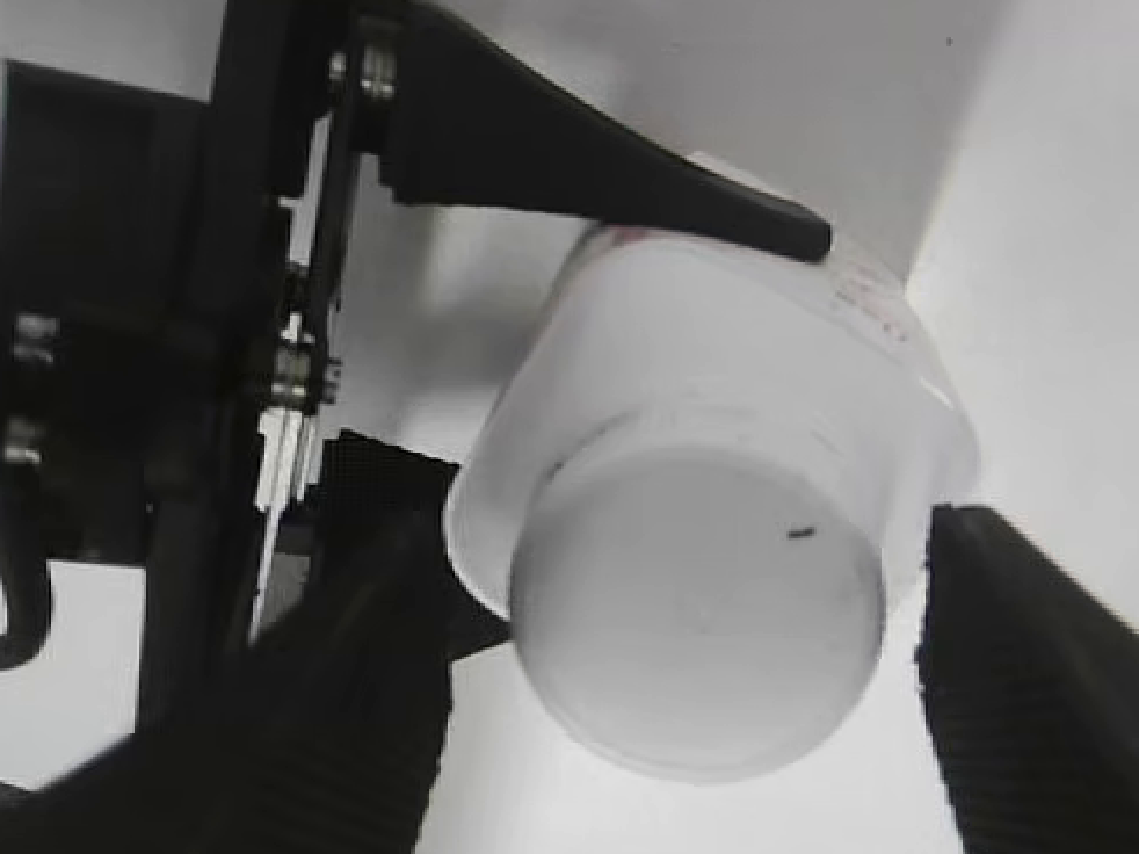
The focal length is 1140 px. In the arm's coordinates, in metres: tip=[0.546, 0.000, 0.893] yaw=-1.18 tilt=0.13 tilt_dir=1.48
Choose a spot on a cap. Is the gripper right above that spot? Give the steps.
Cap: at (699, 616)
Going straight down, the gripper lands at: (688, 596)
Gap right in the image: about 0.002 m
Gap up in the image: about 0.005 m
Image right, in the arm's axes = (cos(yaw), sin(yaw)) = (cos(-1.18), sin(-1.18)) = (0.381, -0.925)
Image up, in the arm's axes = (-sin(yaw), cos(yaw)) = (0.925, 0.381)
Move = gap right * image right + gap up * image up = 0.002 * (0.381, -0.925) + 0.005 * (0.925, 0.381) = (0.005, 0.000) m
Target = tip + move = (0.546, 0.000) + (0.005, 0.000) = (0.551, 0.000) m
Distance to move = sqrt(0.005^2 + 0.000^2) = 0.005 m
Lined up (within 0.02 m)? 0.005 < 0.02, so yes
